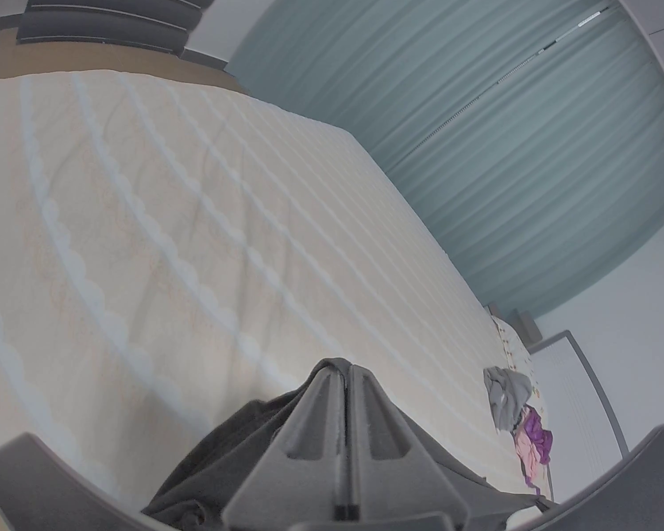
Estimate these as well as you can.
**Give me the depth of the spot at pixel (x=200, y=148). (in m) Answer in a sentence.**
The spot at pixel (x=200, y=148) is at a depth of 0.274 m.

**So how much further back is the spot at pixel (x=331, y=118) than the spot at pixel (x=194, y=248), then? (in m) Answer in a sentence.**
The spot at pixel (x=331, y=118) is farther from the camera than the spot at pixel (x=194, y=248) by 1.237 m.

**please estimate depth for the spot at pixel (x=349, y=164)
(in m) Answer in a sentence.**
Seen from the camera, the spot at pixel (x=349, y=164) lies at a depth of 0.784 m.

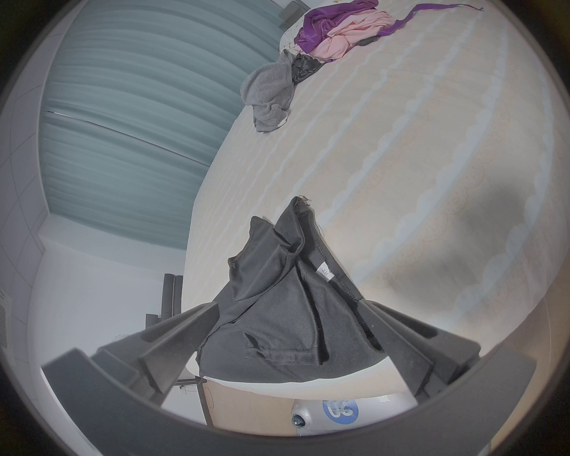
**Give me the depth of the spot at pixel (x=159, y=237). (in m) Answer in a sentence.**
The spot at pixel (x=159, y=237) is at a depth of 2.003 m.

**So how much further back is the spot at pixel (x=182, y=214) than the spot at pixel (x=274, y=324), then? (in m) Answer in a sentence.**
The spot at pixel (x=182, y=214) is farther from the camera than the spot at pixel (x=274, y=324) by 1.684 m.

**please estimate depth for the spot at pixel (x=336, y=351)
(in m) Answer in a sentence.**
Seen from the camera, the spot at pixel (x=336, y=351) lies at a depth of 0.114 m.

